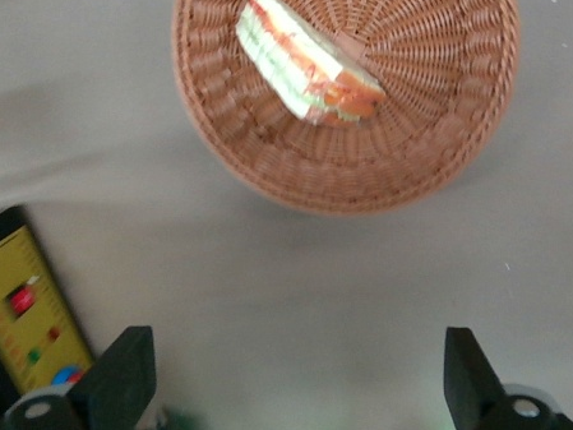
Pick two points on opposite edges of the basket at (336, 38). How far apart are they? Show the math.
Actual size ~ 28.9 cm
Edges: (172, 38), (518, 38)
Apparent size = 518 - 172 = 346 px
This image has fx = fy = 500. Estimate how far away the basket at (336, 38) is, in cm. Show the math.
Distance from the camera = focal length * actual size / apparent size = 500 * 28.9 / 346 = 41.8 cm
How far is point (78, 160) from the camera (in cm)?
51.1
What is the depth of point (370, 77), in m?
0.438
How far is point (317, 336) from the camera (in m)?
0.574
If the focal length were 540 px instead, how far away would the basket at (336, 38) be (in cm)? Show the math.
Distance from the camera = focal length * actual size / apparent size = 540 * 28.9 / 346 = 45.1 cm
